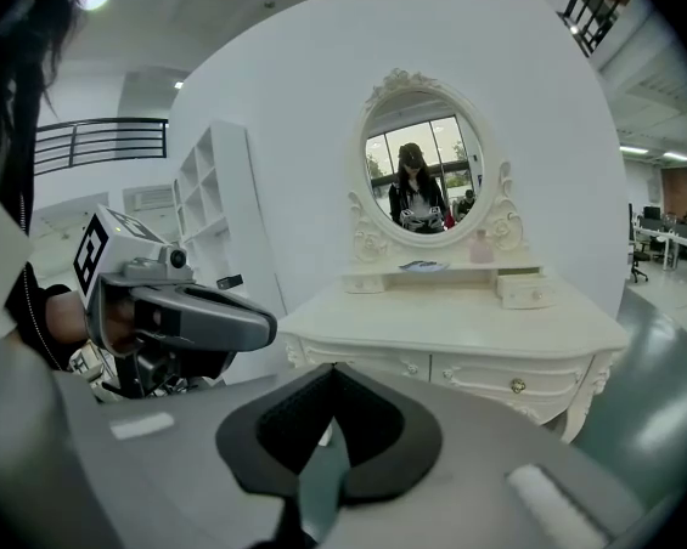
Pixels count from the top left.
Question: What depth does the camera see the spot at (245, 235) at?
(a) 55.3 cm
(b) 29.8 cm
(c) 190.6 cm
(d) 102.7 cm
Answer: d

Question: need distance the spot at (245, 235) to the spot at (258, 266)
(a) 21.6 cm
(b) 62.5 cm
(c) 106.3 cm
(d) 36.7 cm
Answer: a

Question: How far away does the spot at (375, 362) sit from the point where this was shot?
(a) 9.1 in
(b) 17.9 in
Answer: b

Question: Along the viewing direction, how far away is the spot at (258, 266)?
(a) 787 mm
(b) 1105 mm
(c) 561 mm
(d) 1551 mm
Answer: b

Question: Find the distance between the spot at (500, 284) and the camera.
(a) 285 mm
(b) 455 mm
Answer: b

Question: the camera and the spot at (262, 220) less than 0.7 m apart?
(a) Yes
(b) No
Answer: b

